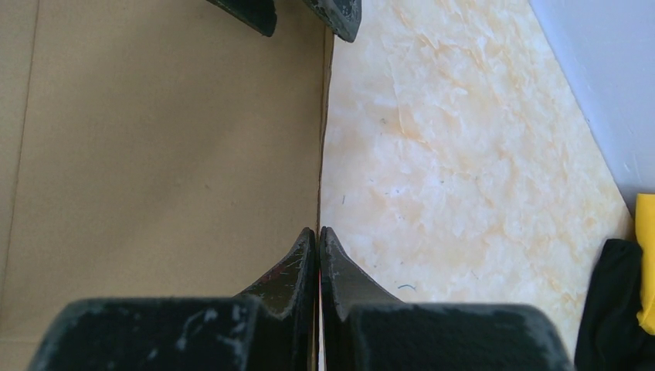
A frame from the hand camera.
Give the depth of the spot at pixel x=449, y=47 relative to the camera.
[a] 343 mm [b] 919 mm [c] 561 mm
a
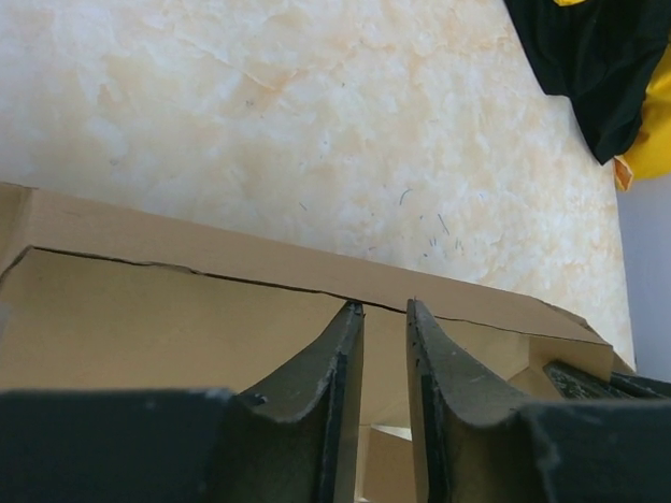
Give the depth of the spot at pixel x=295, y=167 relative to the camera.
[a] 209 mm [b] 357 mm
b
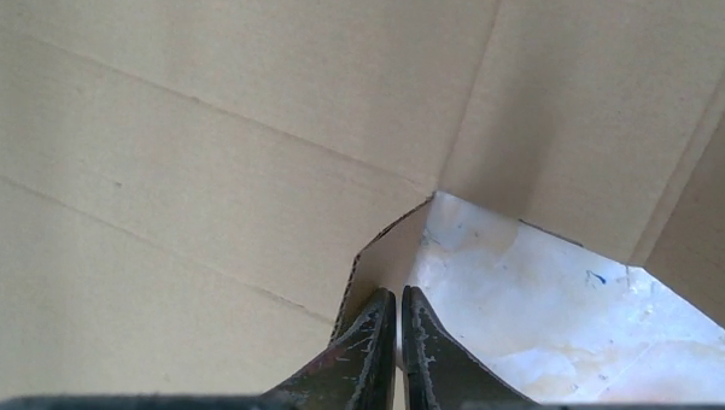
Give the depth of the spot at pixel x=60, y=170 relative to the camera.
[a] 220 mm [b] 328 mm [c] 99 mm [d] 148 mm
a
